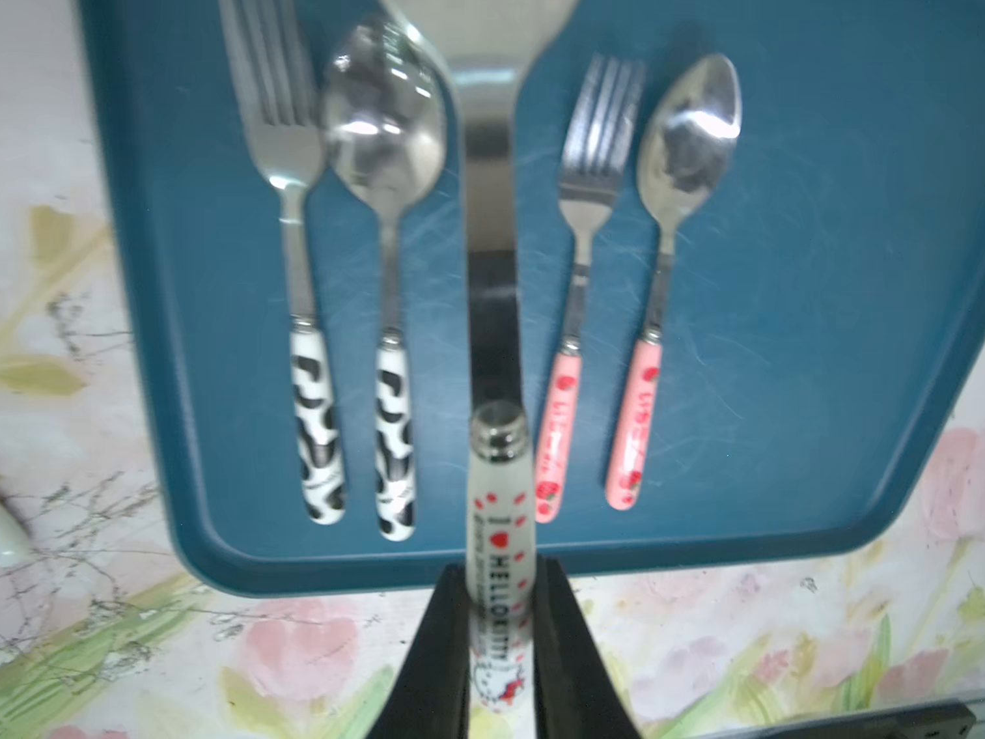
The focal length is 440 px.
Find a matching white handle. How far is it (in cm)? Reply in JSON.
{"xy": [392, 455], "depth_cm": 17.8}
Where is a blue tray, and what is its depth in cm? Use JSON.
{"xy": [922, 73], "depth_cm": 17.7}
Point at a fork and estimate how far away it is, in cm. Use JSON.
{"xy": [271, 62], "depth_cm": 13.7}
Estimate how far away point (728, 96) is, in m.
0.158
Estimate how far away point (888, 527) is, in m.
0.258
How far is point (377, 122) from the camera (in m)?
0.135
